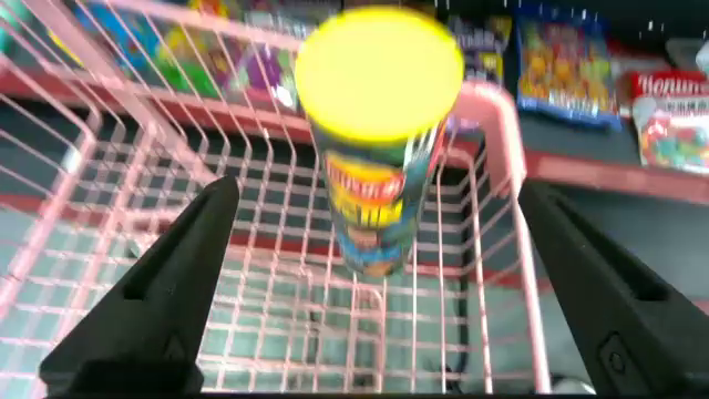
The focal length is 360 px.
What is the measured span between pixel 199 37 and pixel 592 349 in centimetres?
62.8

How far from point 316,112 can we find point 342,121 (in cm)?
1.2

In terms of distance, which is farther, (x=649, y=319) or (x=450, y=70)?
(x=450, y=70)

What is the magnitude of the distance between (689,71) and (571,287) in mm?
718

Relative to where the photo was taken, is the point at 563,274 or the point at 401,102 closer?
the point at 563,274

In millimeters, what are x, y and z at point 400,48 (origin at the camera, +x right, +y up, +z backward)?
(21, 74, -168)

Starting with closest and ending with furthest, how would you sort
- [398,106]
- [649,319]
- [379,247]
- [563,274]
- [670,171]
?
[649,319] < [563,274] < [398,106] < [379,247] < [670,171]

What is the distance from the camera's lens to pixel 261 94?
1.692ft

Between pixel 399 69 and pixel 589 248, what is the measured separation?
0.353 feet

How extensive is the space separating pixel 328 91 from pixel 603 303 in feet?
0.412

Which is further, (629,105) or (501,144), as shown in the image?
(629,105)

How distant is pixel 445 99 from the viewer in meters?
0.154

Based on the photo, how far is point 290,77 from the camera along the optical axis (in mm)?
522

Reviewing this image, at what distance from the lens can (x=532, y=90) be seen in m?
0.541

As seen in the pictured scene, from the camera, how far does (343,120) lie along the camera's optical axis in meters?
0.153

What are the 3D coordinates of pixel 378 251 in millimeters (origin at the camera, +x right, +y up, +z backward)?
(17, -32, -259)

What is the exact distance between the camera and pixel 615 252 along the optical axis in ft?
0.305

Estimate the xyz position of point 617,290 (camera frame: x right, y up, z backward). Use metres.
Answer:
(0.060, -0.019, -0.082)

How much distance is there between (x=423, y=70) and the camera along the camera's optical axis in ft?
0.528

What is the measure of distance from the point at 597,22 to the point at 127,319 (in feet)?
2.645

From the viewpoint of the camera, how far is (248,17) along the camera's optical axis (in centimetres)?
59.4

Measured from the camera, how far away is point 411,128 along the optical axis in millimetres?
150

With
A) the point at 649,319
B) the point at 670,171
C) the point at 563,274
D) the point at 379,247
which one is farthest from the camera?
the point at 670,171
